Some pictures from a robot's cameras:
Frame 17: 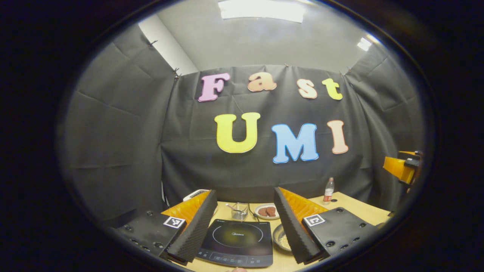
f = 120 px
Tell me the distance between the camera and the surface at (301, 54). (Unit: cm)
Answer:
Around 171.0 centimetres
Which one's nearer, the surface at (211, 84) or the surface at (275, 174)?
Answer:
The surface at (275, 174)
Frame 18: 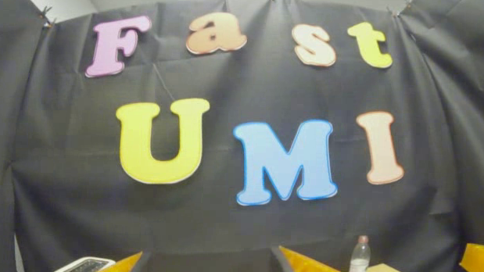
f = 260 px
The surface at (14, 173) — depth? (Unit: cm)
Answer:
Around 72.8 centimetres
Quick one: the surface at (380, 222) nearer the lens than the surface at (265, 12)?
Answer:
Yes
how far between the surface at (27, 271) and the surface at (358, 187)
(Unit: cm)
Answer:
Around 150.0 centimetres
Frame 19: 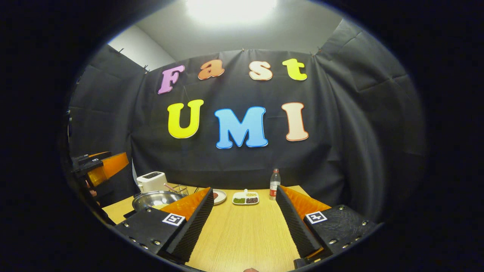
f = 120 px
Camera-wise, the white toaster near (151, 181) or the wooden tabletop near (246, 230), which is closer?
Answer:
The wooden tabletop
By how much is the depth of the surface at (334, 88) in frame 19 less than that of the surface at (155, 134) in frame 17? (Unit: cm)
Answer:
18.5 centimetres
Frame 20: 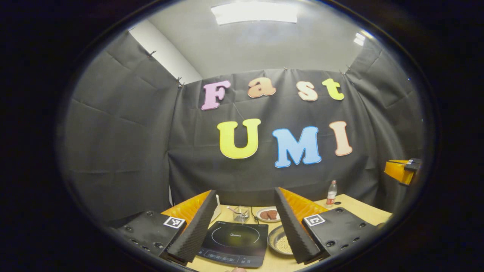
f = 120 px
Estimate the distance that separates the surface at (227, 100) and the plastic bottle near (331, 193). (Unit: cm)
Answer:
Around 123.4 centimetres
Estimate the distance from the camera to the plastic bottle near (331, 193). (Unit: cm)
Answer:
Around 56.7 centimetres
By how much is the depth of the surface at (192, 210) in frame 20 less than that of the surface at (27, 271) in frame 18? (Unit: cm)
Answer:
54.6 centimetres
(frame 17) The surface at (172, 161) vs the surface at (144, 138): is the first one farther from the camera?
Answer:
Yes
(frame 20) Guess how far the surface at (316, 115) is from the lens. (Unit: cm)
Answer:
Around 90.5 centimetres
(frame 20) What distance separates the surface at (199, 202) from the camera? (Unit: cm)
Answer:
Around 11.0 centimetres
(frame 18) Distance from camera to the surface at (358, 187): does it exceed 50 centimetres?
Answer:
Yes
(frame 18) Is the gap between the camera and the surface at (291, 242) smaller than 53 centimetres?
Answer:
No
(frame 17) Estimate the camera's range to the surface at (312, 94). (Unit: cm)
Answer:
Around 96.0 centimetres
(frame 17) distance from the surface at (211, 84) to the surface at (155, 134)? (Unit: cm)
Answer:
Around 77.5 centimetres
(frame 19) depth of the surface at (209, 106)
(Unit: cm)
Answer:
Around 83.3 centimetres
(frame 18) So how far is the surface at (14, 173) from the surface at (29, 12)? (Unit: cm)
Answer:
Around 106.0 centimetres
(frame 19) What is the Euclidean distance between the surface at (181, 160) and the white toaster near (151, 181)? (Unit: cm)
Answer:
Around 31.8 centimetres
